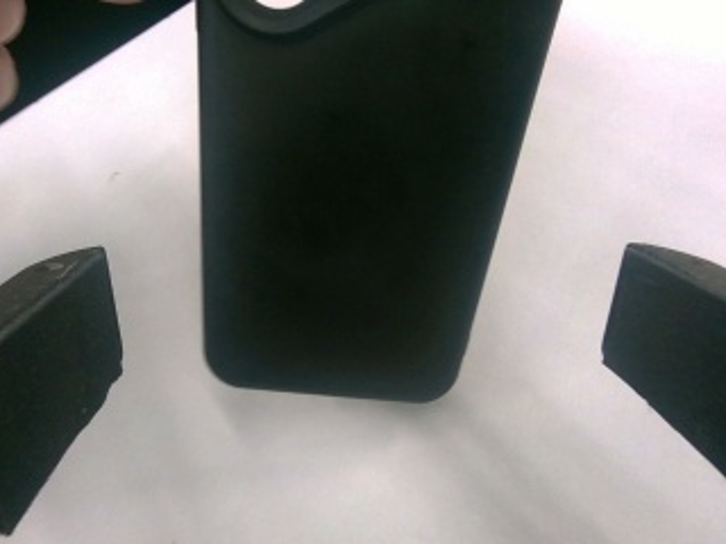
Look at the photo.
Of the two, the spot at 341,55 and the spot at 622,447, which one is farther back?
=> The spot at 622,447.
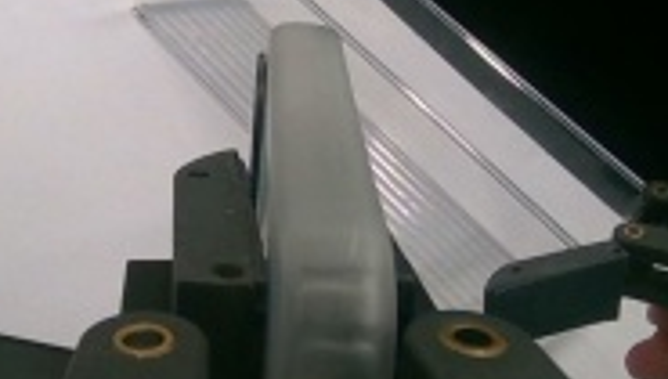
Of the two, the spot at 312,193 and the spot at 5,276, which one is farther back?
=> The spot at 5,276.
